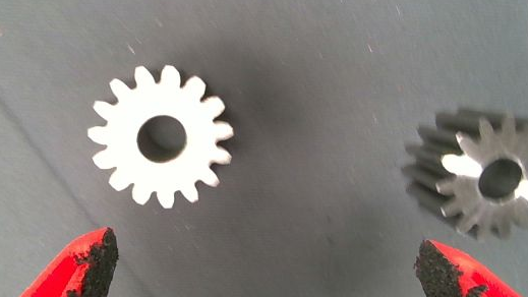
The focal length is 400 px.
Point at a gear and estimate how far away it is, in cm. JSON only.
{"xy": [165, 99], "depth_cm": 11.4}
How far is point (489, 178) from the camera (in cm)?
13.3
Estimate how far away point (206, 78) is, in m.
0.137
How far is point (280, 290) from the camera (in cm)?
15.5
